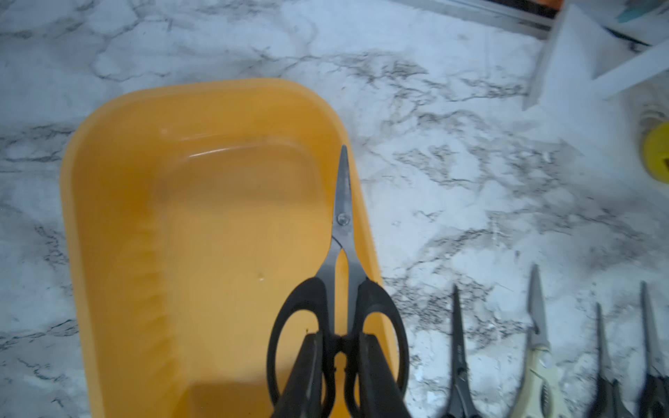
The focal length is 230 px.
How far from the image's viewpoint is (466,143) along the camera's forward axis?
253mm

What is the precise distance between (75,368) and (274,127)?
222 millimetres

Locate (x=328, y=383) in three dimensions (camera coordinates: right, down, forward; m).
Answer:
(-0.003, 0.050, 0.074)

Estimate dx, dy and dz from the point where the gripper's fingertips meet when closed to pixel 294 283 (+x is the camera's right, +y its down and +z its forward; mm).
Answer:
(-37, 7, 109)

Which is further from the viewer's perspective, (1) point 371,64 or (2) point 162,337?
(1) point 371,64

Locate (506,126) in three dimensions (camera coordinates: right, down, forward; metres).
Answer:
(0.192, -0.092, 0.266)

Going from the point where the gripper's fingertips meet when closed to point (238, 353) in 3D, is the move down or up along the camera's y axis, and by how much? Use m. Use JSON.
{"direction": "down", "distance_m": 0.056}

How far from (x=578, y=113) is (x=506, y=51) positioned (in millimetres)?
106

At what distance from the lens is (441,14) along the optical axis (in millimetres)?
266

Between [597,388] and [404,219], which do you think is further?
[597,388]

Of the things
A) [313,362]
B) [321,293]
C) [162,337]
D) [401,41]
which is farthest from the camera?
[401,41]

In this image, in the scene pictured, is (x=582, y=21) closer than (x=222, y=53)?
No

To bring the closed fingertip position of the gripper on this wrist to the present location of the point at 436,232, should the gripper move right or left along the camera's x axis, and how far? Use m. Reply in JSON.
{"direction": "right", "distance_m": 0.099}

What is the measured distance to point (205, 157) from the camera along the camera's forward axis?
200 mm

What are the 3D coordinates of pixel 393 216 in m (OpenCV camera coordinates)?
(0.054, 0.004, 0.228)

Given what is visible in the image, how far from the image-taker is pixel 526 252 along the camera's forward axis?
0.833 feet

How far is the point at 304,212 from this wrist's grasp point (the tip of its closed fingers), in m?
0.131

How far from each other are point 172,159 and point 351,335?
19.6cm

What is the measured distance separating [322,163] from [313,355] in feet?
0.537

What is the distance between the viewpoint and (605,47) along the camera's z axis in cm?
29.0

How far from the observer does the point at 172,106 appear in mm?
154

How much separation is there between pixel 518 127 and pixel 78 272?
0.395 meters

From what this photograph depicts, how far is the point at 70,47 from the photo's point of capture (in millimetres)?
189

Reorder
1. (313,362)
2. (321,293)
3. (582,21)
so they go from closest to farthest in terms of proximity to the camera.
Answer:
(313,362)
(321,293)
(582,21)

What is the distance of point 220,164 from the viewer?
20.2 cm

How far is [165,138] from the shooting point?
0.584ft

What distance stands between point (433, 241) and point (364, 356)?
0.185 meters
